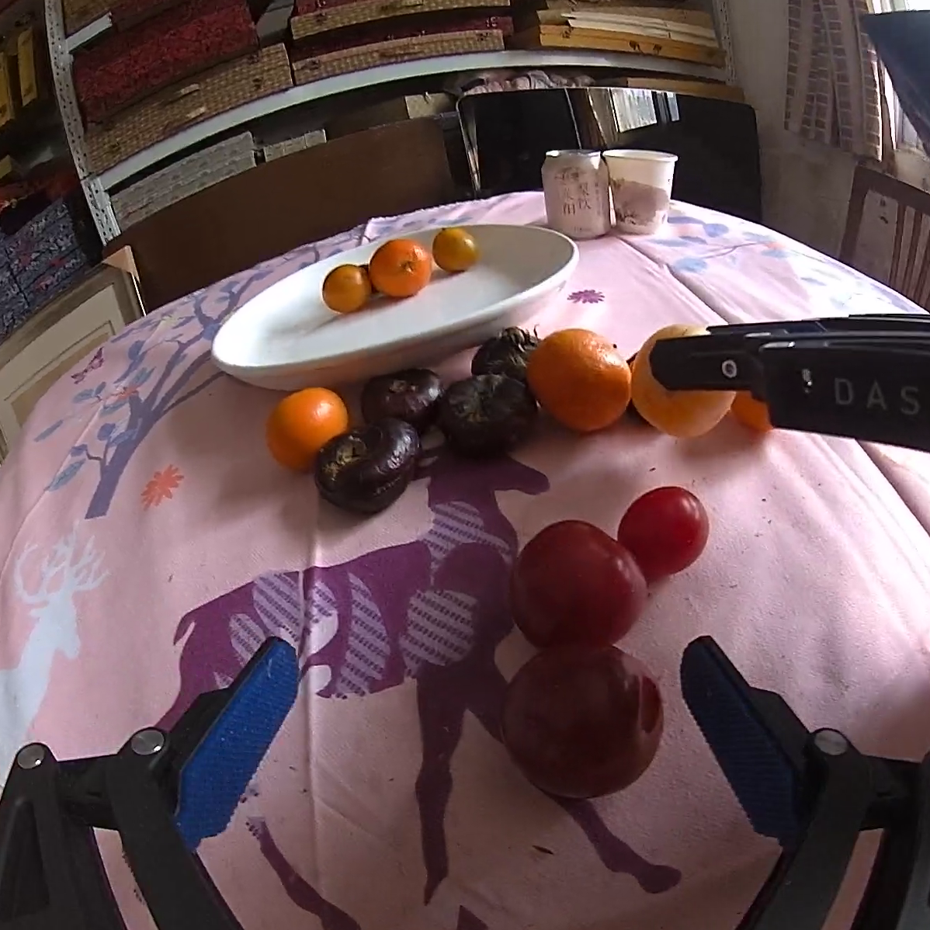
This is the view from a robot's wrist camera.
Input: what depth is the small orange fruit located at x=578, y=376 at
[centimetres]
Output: Approximately 18.1 cm.
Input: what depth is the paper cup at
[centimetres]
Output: Approximately 34.9 cm.
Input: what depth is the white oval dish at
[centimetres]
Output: Approximately 30.8 cm.
